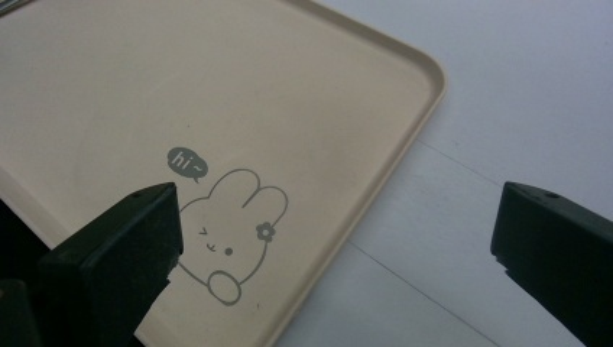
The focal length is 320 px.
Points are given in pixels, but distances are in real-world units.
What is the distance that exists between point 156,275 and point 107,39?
0.890 ft

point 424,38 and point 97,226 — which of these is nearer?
point 97,226

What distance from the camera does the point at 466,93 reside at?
24.2 cm

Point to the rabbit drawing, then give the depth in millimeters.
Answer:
(227, 246), 183 millimeters

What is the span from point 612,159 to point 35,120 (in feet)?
1.34

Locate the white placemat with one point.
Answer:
(506, 94)

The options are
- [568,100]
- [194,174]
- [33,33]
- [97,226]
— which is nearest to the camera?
[97,226]

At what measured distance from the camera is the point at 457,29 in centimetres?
27.8

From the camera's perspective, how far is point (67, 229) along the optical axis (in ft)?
0.61

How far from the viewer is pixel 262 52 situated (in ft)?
0.85

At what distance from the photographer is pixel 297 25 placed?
0.27 m

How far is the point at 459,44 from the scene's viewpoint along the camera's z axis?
0.27 m

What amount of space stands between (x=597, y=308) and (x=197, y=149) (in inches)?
8.11

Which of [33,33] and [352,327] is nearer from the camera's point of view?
[352,327]

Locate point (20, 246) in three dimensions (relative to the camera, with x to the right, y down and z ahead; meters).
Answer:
(-0.159, 0.041, 0.174)

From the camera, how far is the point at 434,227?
19.0cm

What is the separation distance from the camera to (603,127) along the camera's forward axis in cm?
23.0

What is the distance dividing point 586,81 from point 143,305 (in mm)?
335

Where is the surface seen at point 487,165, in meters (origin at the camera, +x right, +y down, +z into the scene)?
(0.123, -0.005, 0.212)
